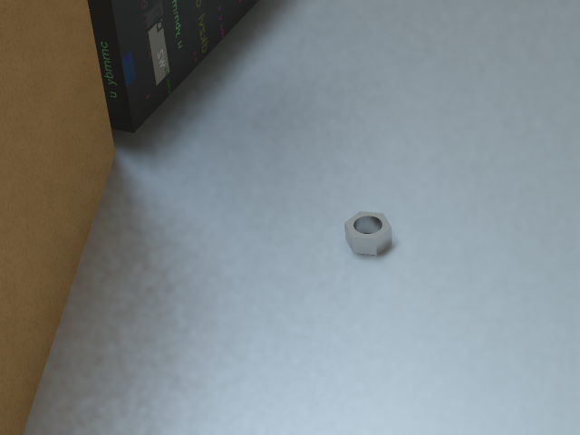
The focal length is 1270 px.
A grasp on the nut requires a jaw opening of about 1.4 cm.
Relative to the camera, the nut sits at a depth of 40.0 cm.
